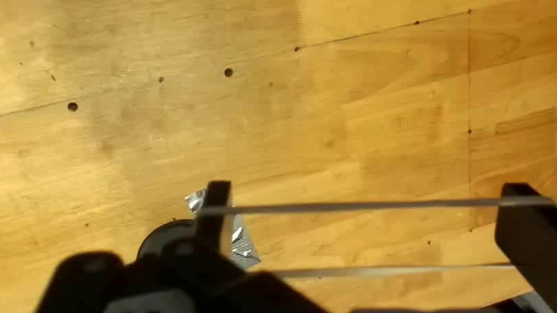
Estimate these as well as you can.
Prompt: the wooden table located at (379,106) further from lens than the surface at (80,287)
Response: Yes

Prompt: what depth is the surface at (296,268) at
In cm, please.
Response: 64.8 cm

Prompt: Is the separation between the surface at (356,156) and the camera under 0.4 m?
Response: No

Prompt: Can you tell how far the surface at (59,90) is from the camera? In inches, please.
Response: 18.9 in

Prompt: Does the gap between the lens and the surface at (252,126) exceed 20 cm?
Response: Yes

